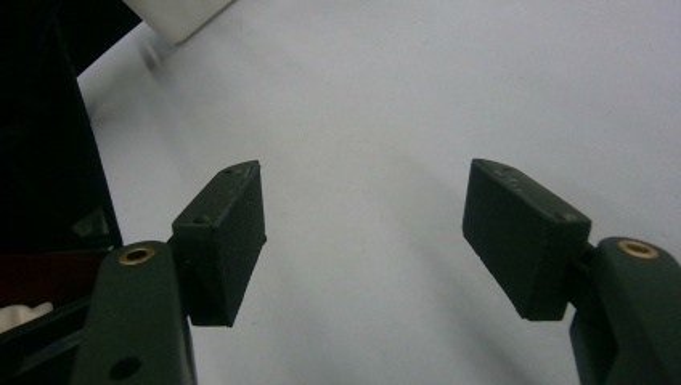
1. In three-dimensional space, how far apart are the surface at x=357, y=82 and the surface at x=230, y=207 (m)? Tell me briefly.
Looks like 0.180 metres.
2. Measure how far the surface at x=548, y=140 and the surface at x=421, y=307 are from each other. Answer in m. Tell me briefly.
Around 0.097 metres.
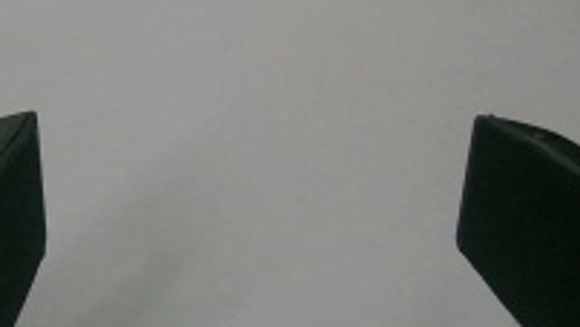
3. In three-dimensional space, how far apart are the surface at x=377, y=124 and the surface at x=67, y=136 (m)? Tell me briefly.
Looks like 0.108 metres.
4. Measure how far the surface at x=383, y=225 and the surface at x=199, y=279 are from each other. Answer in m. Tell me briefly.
Around 0.065 metres.
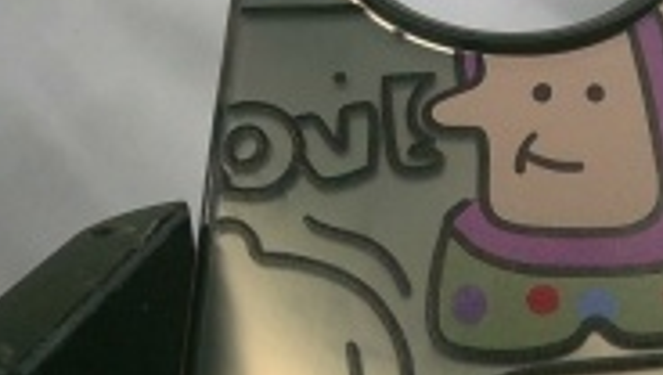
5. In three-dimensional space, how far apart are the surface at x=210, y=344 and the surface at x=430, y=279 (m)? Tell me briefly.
Looks like 0.024 metres.
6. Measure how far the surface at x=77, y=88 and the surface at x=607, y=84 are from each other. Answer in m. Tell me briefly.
Around 0.229 metres.
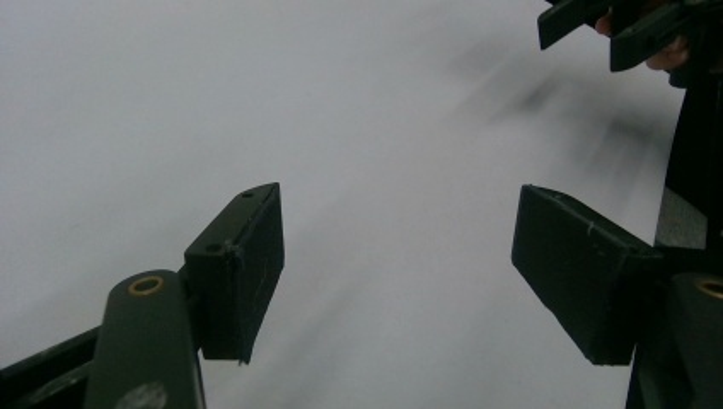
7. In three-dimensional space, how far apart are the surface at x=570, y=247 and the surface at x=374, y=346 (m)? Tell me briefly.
Looks like 0.109 metres.
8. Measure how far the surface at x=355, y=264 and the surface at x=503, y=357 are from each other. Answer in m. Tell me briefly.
Around 0.086 metres.
